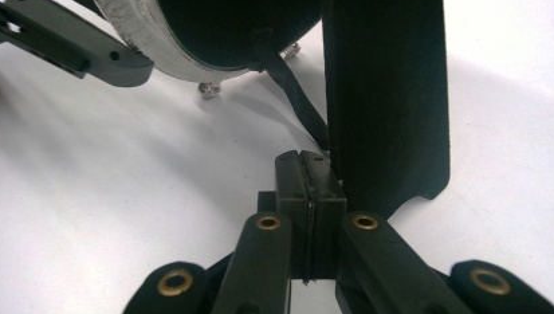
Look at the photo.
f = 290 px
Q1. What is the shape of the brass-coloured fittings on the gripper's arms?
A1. The brass-coloured fittings are round and ring-shaped.

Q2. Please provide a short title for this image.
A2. Black gripper above a white surface

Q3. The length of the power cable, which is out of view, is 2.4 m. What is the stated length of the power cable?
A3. The stated length of the power cable is 2.4 m.

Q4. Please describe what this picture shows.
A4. The picture shows a black robotic gripper with its jaws together over a white surface, beside a flat black panel, a dark strap and part of a round object with a pale rim.

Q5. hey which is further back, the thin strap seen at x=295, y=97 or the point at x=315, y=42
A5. point at x=315, y=42

